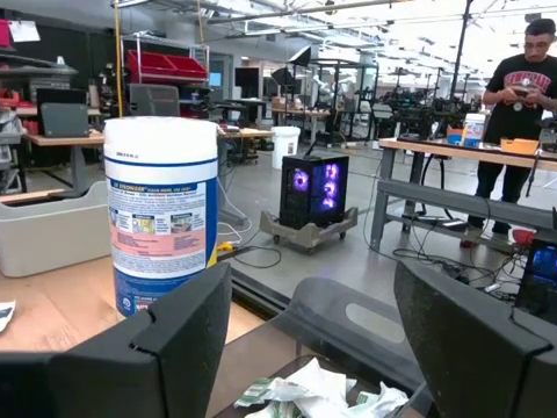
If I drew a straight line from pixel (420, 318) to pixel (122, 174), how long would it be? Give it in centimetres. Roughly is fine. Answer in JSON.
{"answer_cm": 32}
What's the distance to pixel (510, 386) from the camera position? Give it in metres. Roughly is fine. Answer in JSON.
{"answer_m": 0.06}
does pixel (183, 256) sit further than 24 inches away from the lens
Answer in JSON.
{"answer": false}
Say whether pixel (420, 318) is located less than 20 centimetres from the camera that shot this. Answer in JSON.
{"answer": true}
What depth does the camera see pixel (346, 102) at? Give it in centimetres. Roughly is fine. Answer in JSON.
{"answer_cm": 512}
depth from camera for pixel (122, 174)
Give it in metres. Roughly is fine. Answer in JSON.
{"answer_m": 0.35}
